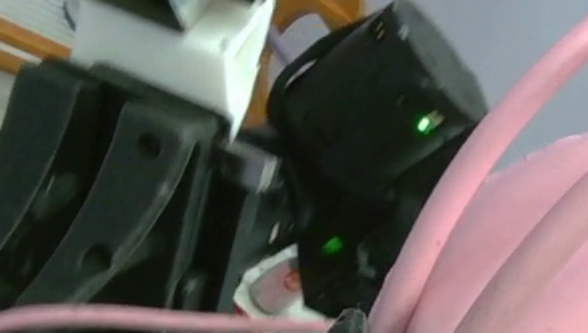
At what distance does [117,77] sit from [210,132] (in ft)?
0.107

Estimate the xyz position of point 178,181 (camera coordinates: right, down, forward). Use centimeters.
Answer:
(-3.1, 0.5, 20.5)

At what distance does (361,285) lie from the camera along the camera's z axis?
0.297 m

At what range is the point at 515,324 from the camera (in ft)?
0.271

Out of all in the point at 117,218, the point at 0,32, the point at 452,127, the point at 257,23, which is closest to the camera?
the point at 117,218

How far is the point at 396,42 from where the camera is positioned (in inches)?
9.80

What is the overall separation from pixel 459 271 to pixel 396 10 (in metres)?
0.170

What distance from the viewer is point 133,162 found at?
20.1cm

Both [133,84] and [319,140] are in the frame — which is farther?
[319,140]

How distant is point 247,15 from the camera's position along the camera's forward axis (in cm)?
21.7

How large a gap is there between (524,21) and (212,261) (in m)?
0.619

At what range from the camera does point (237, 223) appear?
0.720 feet

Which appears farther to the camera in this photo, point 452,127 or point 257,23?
point 452,127

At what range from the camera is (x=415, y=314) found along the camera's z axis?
98mm

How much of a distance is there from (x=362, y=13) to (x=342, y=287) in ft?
1.321

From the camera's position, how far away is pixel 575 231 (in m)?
0.080

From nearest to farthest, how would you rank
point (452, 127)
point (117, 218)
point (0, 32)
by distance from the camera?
point (117, 218) → point (452, 127) → point (0, 32)

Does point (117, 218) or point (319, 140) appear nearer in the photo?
point (117, 218)

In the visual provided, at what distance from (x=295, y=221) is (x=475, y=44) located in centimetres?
55.0

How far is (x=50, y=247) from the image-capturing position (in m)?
0.212

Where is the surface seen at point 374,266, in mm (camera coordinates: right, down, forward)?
(35, 43, 297)

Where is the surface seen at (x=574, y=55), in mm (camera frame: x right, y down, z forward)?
(40, -16, 97)

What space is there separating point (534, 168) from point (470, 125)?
0.150 meters
